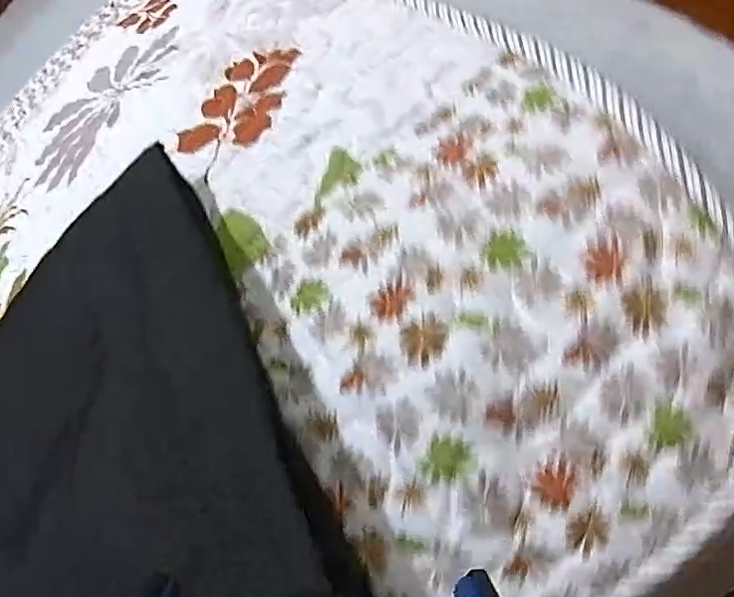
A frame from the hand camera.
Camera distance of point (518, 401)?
Roughly 17.4 cm from the viewpoint.

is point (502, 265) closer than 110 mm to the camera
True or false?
False

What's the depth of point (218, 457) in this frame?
17.0 cm or so.

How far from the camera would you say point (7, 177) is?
About 45.7 cm.

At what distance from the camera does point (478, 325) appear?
The depth is 18.6 cm.

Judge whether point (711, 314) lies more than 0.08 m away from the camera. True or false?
True

